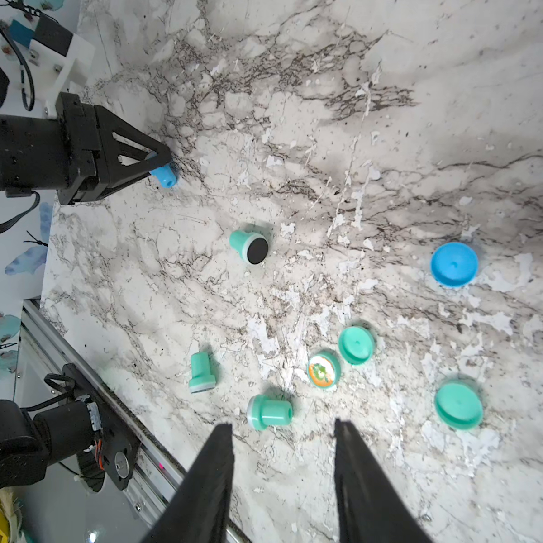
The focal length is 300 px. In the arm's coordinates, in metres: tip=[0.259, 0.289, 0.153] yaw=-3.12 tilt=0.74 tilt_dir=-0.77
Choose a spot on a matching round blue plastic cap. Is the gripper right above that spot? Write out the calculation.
Matching round blue plastic cap: pixel (454, 264)
Where the gripper would land: (388, 353)
Error right in the image ≈ 0.042 m
Error up in the image ≈ 0.059 m
Image right, in the arm's axes = (cos(yaw), sin(yaw)) = (cos(-3.12), sin(-3.12)) = (-1.000, -0.022)
Image up, in the arm's axes = (-sin(yaw), cos(yaw)) = (0.022, -1.000)
Move = error right * image right + error up * image up = 0.042 * (-1.000, -0.022) + 0.059 * (0.022, -1.000) = (-0.041, -0.060) m
Goal = tip + move = (0.259, 0.289) + (-0.041, -0.060) = (0.218, 0.229) m
Length of the move = sqrt((-0.041)^2 + (-0.060)^2) = 0.073 m
Lined up (within 0.02 m)? 0.073 >= 0.02, so no
